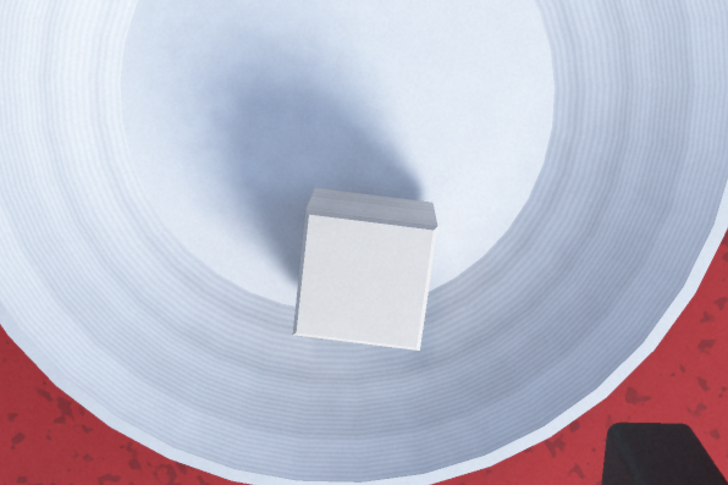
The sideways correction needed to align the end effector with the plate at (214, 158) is 2.5 cm to the left.
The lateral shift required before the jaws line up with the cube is 1.0 cm to the right.
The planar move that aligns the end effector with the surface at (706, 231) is 8.3 cm to the right and 1.3 cm up.
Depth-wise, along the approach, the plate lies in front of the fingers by 10.5 cm.
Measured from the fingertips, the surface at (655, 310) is 11.0 cm away.
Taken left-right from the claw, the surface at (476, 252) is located 3.6 cm to the right.
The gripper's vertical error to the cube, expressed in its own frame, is 0.7 cm up.
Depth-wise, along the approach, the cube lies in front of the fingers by 7.5 cm.
